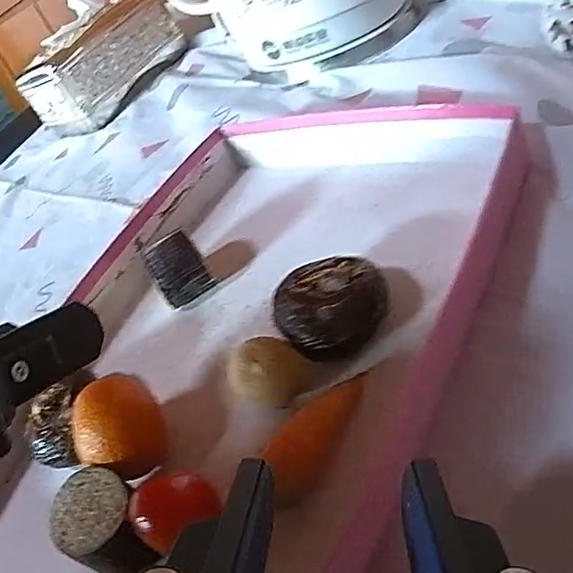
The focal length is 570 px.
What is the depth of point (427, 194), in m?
0.252
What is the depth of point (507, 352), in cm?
18.6
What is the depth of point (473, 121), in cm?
23.9
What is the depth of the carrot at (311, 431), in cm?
18.4
